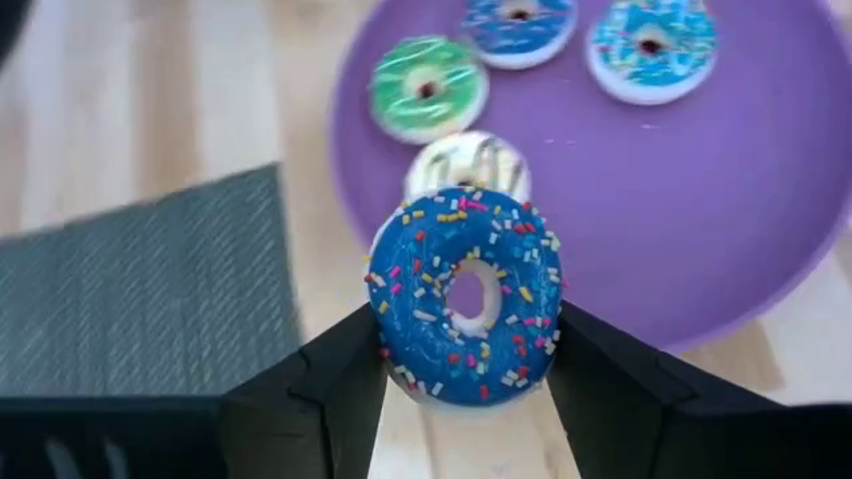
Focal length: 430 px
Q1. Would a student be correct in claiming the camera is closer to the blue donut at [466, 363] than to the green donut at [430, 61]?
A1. yes

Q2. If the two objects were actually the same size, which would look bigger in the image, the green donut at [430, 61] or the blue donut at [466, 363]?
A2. the blue donut

